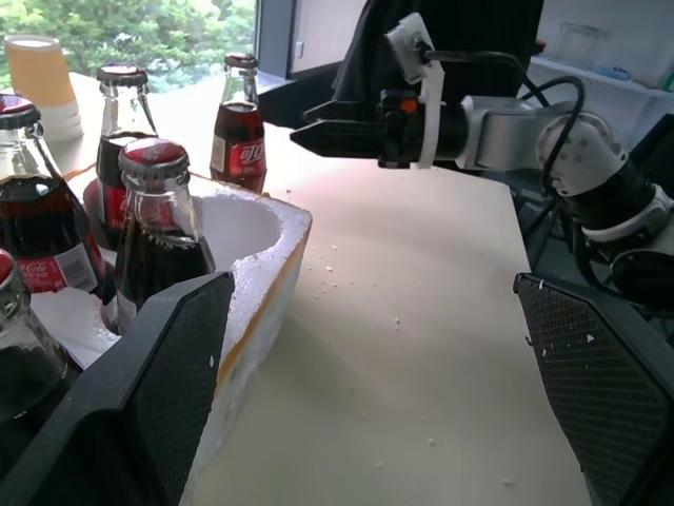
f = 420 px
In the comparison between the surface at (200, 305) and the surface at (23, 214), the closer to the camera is the surface at (200, 305).
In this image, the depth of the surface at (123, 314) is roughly two hundred thirteen millimetres.
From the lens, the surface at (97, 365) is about sixty-three millimetres away.
